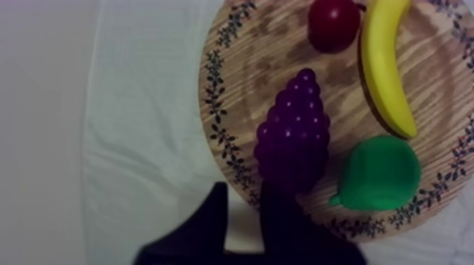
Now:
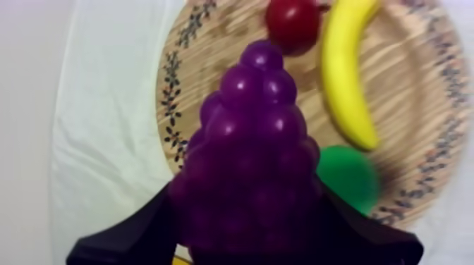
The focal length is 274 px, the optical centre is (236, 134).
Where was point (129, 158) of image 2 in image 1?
[171, 157]
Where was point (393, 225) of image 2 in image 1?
[431, 206]
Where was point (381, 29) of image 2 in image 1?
[412, 26]
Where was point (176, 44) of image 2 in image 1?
[217, 43]
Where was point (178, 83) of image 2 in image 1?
[221, 81]
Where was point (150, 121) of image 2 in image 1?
[193, 119]
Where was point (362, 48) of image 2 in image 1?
[396, 45]
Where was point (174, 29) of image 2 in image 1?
[213, 29]
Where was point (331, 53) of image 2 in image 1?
[374, 50]
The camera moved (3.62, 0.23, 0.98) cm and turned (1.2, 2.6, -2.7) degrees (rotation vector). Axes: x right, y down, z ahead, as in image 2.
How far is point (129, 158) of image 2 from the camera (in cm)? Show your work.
Same point in image 1: (171, 157)
Lens distortion: too large to triangulate
Depth by eye ~ 33.6 cm
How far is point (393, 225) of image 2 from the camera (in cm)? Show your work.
Same point in image 1: (431, 206)
Lens distortion: too large to triangulate
Depth by eye ~ 21.7 cm
